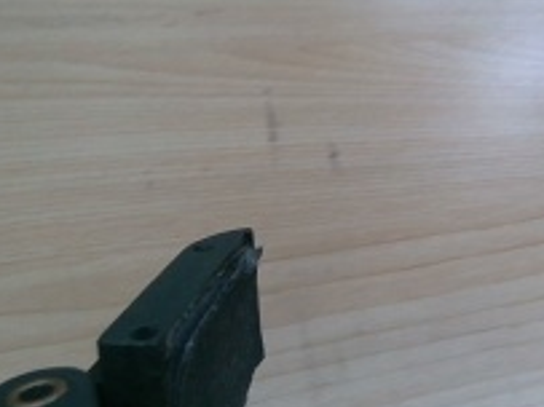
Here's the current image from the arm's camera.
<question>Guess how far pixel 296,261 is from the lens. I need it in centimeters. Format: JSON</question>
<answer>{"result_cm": 18.5}</answer>
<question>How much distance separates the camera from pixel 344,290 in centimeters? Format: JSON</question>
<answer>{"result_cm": 17.8}</answer>
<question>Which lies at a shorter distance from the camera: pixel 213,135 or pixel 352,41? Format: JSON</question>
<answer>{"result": "pixel 213,135"}</answer>
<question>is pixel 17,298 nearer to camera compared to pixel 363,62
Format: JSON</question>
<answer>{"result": true}</answer>
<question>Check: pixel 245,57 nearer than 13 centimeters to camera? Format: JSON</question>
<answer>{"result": false}</answer>
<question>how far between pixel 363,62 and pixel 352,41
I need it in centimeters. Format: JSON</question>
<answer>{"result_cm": 1.5}</answer>
